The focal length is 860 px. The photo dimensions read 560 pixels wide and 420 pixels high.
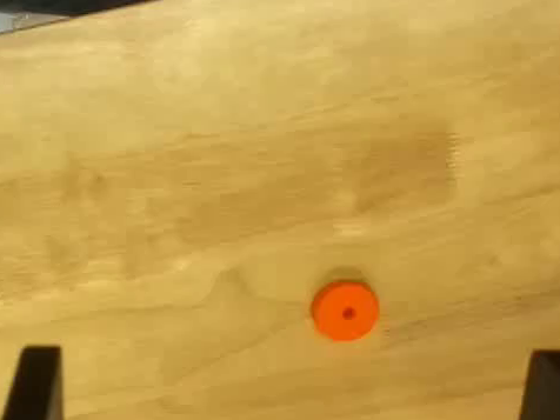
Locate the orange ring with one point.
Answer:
(345, 312)

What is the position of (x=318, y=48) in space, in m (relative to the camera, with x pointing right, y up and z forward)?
(0.019, 0.086, 0.484)

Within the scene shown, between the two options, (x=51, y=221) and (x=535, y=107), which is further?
(x=535, y=107)

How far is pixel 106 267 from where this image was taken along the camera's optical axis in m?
0.488

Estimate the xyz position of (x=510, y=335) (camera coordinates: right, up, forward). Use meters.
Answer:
(0.135, -0.077, 0.545)

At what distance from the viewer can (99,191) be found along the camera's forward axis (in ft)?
1.566

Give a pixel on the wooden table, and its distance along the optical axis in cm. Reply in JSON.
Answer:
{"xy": [126, 131], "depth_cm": 47.3}

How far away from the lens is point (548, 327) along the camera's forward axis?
0.548 meters

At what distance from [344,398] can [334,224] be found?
4.35 inches

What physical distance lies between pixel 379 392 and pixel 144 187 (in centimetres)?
19.3

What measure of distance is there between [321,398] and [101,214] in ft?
0.579

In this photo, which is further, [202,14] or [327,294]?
[327,294]

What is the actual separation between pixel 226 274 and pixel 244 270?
11 mm

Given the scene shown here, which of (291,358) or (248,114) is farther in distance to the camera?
(291,358)

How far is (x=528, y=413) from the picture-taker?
167 mm

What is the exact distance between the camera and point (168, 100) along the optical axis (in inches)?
18.67

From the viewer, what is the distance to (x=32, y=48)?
45.4 cm

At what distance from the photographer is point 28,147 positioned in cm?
46.5

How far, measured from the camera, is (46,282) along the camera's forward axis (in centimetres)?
48.3
